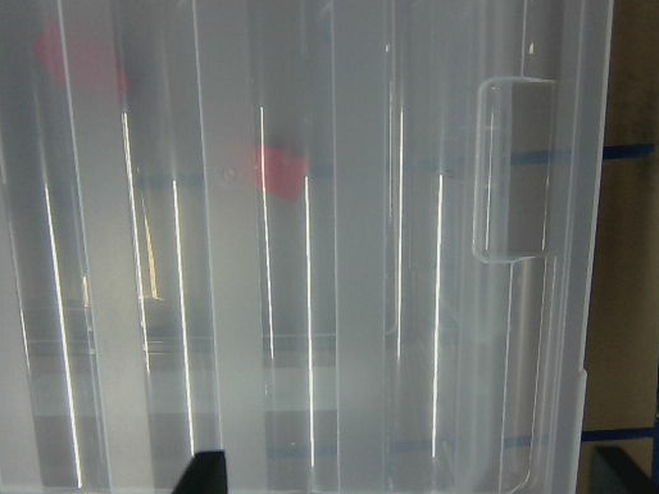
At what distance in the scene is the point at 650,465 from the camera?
0.496 m

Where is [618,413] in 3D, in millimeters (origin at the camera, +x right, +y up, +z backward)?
(244, -141, -486)

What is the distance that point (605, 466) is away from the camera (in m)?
0.132

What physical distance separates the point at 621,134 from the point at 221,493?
41.0 cm

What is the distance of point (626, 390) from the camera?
0.482 metres

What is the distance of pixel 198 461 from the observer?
0.455 ft

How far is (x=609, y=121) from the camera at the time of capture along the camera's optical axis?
0.435 meters

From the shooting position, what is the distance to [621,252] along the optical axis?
456 millimetres

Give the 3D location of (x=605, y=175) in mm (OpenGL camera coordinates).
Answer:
(213, 55, -445)

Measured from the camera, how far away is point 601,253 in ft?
1.501

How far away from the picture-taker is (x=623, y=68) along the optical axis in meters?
0.427

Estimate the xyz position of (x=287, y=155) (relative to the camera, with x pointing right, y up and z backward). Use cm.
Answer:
(-2.7, 6.0, -39.2)

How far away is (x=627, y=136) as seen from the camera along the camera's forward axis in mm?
437
